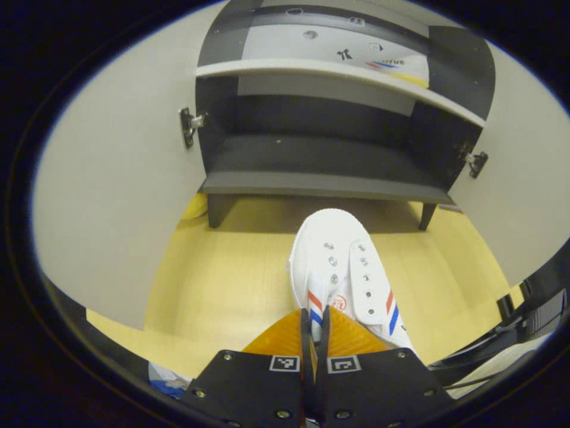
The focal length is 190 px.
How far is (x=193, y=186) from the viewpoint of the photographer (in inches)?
7.93

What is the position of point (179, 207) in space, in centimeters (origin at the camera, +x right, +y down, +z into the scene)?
(-11.0, -0.8, 17.5)

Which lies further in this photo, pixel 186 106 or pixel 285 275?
pixel 285 275

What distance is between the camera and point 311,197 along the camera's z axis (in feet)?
1.131

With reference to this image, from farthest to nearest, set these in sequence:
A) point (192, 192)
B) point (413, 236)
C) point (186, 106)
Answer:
1. point (413, 236)
2. point (192, 192)
3. point (186, 106)

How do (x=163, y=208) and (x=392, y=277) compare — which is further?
(x=392, y=277)

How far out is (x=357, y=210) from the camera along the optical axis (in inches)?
12.73

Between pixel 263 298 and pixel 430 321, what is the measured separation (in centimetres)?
24.0

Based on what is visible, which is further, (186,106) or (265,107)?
(265,107)

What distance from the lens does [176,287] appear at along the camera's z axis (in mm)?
212

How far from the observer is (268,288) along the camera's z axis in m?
0.224

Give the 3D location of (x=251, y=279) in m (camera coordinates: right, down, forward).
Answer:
(-0.046, 0.097, 0.232)

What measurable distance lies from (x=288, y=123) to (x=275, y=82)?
4.46 inches

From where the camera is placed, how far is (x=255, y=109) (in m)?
0.353

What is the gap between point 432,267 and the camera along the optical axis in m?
0.229

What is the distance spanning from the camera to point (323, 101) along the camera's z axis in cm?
33.8

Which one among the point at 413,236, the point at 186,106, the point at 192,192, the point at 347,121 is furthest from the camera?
the point at 347,121

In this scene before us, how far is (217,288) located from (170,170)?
0.170 m

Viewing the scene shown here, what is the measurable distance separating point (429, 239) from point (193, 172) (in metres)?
0.392

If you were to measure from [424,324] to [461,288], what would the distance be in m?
0.116

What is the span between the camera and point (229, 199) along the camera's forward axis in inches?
13.37

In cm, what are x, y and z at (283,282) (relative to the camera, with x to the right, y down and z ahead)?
(-0.4, 9.9, 23.1)

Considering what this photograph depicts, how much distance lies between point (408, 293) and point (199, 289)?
0.286m
